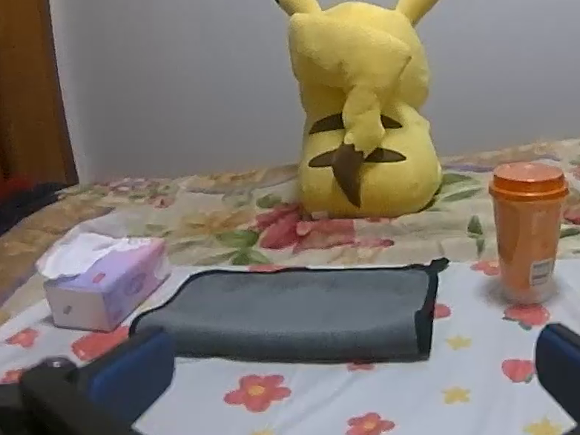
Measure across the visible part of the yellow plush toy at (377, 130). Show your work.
True span: about 35.7 cm
Endpoints: (364, 3), (387, 216)
Apparent span = sqrt((387 - 364)^2 + (216 - 3)^2) = 214 px
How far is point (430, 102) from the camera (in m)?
1.852
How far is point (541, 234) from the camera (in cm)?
51.9
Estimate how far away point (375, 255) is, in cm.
75.4
